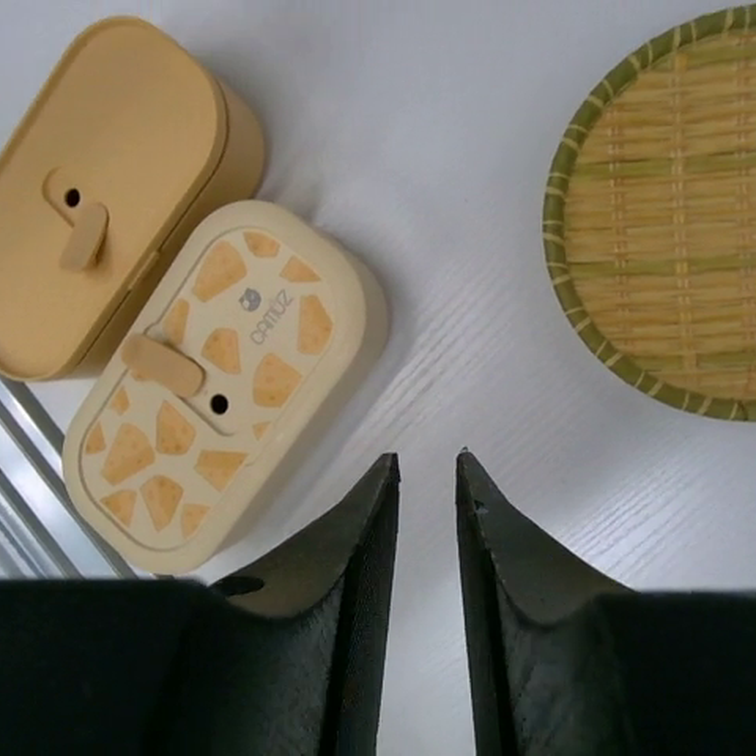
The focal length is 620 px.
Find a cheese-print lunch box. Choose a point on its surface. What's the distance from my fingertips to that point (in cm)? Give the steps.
Where the fingertips would meet: pixel (423, 467), depth ≈ 14.9 cm
Cheese-print lunch box: pixel (259, 331), depth ≈ 28.7 cm
Forward = object depth - fingertip depth = 28.7 - 14.9 = 13.8 cm
Right of the fingertips ≈ -8.0 cm
Down from the fingertips ≈ -4.4 cm
Total distance = √(forward² + right² + down²) = √(13.8² + (-8.0)² + (-4.4)²) = 16.5 cm
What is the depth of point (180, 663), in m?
0.03
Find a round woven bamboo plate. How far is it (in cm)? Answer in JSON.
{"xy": [745, 189], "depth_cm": 27.6}
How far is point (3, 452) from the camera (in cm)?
37.8
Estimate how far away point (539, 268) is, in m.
0.30
